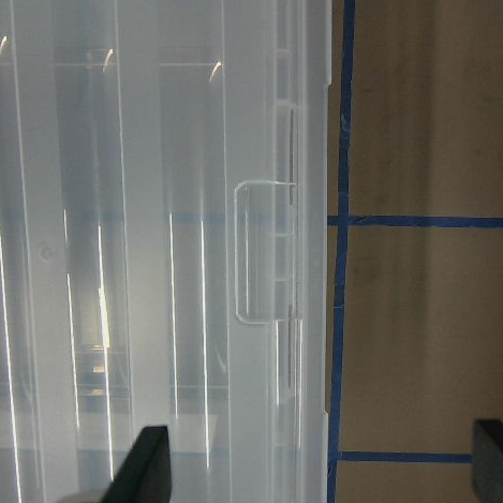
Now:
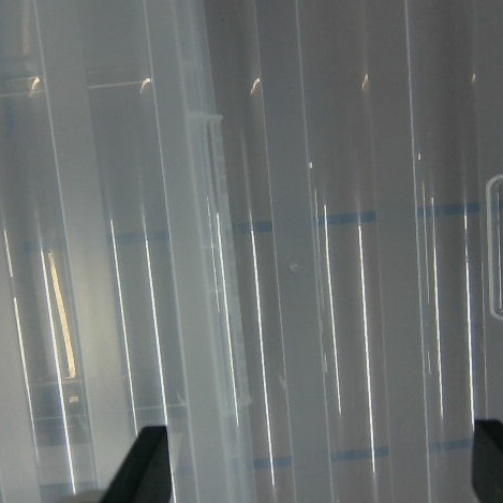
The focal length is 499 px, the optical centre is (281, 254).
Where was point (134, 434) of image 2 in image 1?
[172, 410]
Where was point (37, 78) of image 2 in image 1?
[111, 50]
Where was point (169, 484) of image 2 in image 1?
on the gripper
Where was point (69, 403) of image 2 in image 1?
[112, 373]
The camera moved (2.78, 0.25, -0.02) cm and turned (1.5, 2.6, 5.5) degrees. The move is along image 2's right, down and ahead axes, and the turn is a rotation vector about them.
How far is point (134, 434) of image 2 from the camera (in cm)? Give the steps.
In image 1: (172, 410)
Lens distortion: small
With the camera's turn undone = (172, 410) rotated by (-1.5, -2.6, -5.5) degrees = (163, 437)
Parallax in x = 163 - 134 = 29 px
Pixels from centre = 163 - 281 = -118 px
Depth = (focal length * move right - pixels from centre * move ahead) / parallax = (499 * 2.78 - (-118) * (-0.02)) / 29 = (1387.22 - 2.36) / 29 = 1384.86 / 29 = 47.8 cm
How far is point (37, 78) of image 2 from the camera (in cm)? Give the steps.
In image 1: (111, 50)
Lens distortion: small
With the camera's turn undone = (111, 50) rotated by (-1.5, -2.6, -5.5) degrees = (69, 80)
Parallax in x = 69 - 37 = 32 px
Pixels from centre = 69 - 281 = -212 px
Depth = (focal length * move right - pixels from centre * move ahead) / parallax = (499 * 2.78 - (-212) * (-0.02)) / 32 = (1387.22 - 4.24) / 32 = 1382.98 / 32 = 43.2 cm
